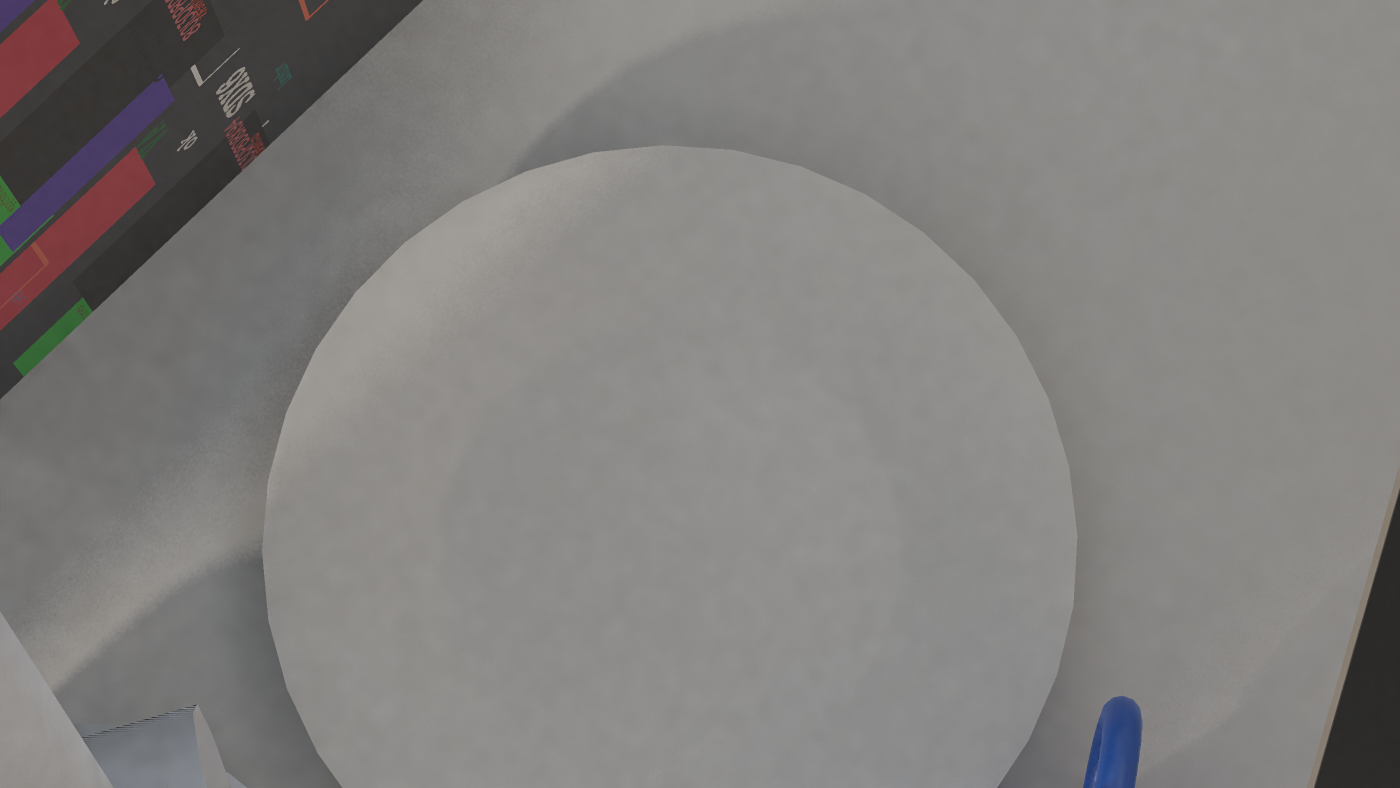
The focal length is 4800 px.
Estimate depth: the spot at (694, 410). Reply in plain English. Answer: Around 129 cm.
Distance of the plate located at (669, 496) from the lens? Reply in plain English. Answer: 128 cm, roughly.
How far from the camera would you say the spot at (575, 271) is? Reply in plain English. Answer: Roughly 129 cm.
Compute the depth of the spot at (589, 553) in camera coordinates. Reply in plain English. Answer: Somewhere near 128 cm.
